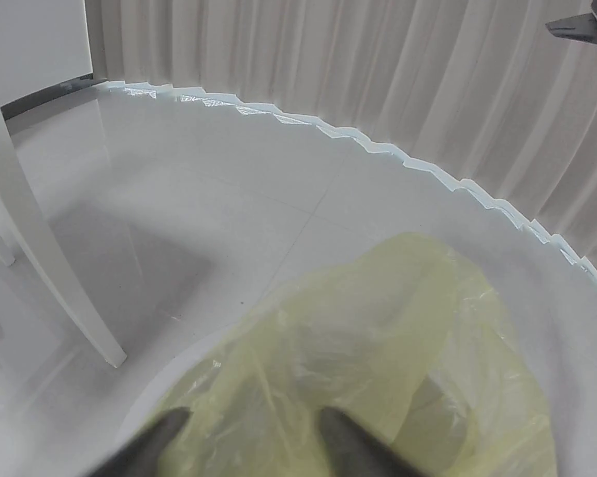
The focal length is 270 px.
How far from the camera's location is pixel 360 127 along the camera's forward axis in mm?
1202

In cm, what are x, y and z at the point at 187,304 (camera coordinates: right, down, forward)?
(-18.7, 11.1, 41.6)

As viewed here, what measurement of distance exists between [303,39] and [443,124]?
67.0 centimetres

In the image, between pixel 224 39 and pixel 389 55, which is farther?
pixel 224 39

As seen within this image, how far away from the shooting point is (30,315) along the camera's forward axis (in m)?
0.306

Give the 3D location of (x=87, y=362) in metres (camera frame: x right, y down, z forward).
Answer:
(-0.310, 0.181, 0.292)

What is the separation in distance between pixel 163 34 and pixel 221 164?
41.54 inches

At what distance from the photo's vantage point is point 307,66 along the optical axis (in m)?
1.095

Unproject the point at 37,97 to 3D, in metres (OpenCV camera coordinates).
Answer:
(-1.488, -0.927, 1.041)

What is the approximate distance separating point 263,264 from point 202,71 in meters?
1.238

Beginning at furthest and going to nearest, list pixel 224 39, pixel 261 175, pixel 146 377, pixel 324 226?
pixel 224 39, pixel 261 175, pixel 324 226, pixel 146 377

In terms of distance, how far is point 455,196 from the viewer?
104.8 cm

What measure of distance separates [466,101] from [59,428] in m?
1.502

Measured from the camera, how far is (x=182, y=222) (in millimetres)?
563

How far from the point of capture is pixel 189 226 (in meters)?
0.558

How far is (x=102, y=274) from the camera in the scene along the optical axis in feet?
1.349

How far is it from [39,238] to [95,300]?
0.948 ft

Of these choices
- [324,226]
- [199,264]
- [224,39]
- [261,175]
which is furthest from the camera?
[224,39]

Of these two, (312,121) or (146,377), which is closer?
(146,377)

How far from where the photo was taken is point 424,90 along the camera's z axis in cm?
101.4

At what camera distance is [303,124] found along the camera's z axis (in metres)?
1.223

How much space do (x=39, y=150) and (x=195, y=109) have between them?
713mm

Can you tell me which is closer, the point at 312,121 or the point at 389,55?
the point at 389,55
